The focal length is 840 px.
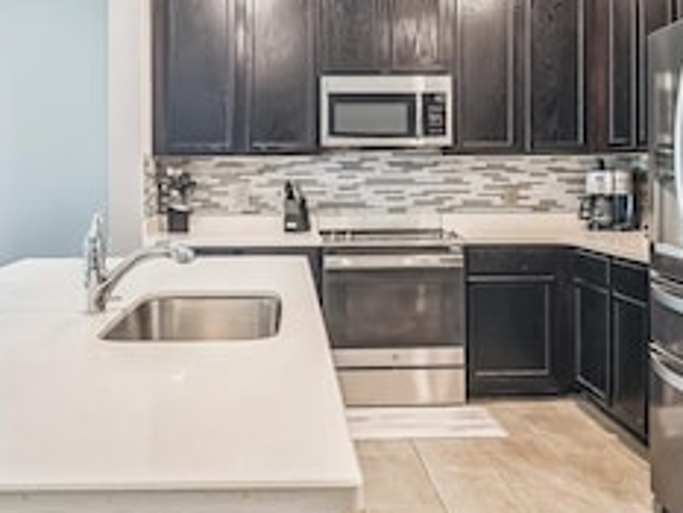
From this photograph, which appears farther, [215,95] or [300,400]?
[215,95]

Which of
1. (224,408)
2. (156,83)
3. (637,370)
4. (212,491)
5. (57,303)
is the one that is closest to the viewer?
(212,491)

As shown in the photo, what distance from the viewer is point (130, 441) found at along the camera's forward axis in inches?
40.1

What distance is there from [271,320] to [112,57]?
2.52 metres

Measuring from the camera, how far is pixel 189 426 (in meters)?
1.08

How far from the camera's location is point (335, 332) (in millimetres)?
4524

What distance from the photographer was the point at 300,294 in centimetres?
229

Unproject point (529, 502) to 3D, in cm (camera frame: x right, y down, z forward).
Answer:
(70, 92, 325)

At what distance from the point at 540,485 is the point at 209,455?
8.95 feet

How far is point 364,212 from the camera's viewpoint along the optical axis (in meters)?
5.16

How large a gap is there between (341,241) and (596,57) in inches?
71.5

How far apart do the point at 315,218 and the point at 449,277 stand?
0.99 m

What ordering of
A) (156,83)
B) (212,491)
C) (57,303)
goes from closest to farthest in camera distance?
1. (212,491)
2. (57,303)
3. (156,83)

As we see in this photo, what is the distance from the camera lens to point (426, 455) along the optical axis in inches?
149

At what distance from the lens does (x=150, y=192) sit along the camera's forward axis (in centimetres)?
462

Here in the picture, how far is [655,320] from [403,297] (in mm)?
1682

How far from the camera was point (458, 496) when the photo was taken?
10.8 ft

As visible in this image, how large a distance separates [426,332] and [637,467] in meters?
1.30

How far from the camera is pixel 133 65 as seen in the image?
13.8 ft

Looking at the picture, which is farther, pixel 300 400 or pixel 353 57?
pixel 353 57

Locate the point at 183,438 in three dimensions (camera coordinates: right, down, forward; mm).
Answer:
(-193, 219, 1030)

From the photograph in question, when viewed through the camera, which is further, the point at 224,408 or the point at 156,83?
the point at 156,83

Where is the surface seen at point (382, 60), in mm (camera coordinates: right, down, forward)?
(231, -1135, 4778)
